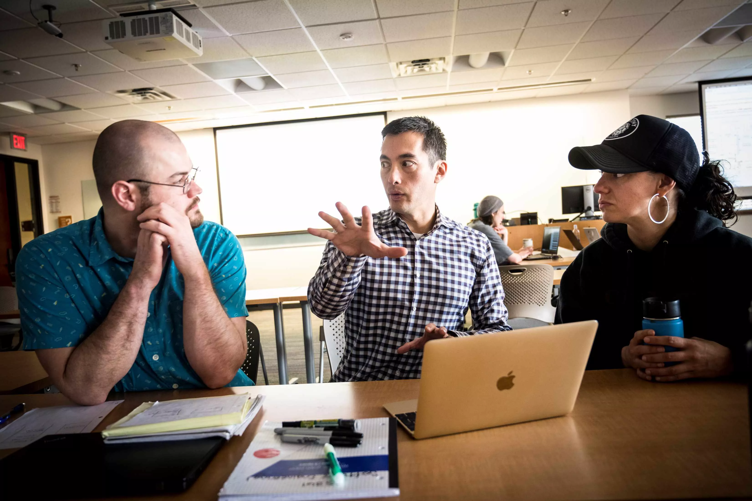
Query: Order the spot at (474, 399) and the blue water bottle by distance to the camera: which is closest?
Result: The spot at (474, 399)
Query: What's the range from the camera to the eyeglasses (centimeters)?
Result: 130.9 cm
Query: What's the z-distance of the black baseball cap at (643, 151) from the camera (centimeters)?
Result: 128.7 cm
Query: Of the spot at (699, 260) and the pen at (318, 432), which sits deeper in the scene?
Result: The spot at (699, 260)
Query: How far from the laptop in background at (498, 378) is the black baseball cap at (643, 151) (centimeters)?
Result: 67.1 cm
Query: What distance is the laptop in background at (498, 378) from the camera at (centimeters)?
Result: 89.7 cm
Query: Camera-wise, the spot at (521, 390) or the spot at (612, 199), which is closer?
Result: The spot at (521, 390)
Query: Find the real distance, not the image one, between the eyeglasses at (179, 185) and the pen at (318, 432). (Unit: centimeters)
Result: 66.3 cm
